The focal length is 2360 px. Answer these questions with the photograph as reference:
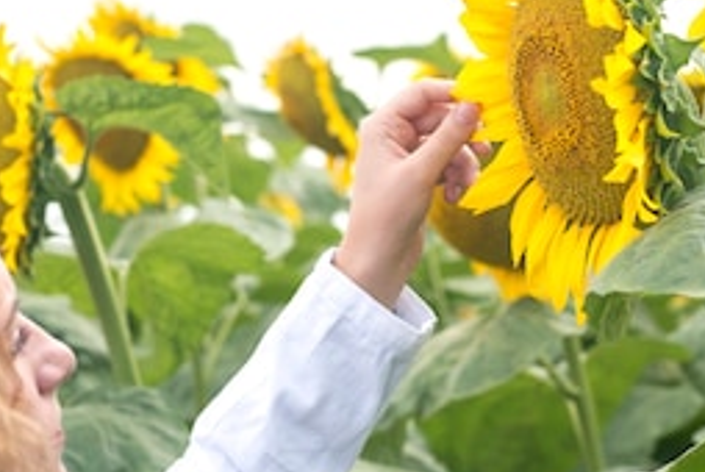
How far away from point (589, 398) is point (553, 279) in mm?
1049

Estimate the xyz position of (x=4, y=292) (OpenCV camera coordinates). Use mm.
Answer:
(-228, 37, 1554)

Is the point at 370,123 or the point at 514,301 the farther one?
the point at 514,301

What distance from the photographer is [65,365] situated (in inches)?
64.2

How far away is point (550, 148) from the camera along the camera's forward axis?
1.46 m

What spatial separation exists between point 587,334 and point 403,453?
1.17ft

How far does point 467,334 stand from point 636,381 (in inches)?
21.2

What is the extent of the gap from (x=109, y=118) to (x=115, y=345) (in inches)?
8.8

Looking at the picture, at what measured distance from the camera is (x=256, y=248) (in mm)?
2385

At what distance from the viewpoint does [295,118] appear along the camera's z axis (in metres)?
3.06

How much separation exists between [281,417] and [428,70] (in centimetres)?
104

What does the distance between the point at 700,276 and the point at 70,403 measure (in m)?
1.07

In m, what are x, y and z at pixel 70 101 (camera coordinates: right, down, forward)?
(-0.27, -0.13, 2.26)

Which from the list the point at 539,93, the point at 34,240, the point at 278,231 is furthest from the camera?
the point at 278,231

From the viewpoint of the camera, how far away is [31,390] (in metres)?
1.56

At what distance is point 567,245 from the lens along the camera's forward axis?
1.48m

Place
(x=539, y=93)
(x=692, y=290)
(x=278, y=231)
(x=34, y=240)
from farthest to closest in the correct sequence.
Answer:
(x=278, y=231), (x=34, y=240), (x=539, y=93), (x=692, y=290)

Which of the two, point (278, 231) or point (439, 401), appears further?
point (278, 231)

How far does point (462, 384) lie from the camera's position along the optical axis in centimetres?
233

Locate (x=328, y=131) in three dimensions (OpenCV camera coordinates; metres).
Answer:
(-0.03, -0.13, 3.01)

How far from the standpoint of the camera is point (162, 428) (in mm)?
2129

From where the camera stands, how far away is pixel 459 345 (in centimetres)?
242

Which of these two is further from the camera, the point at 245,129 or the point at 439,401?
the point at 245,129
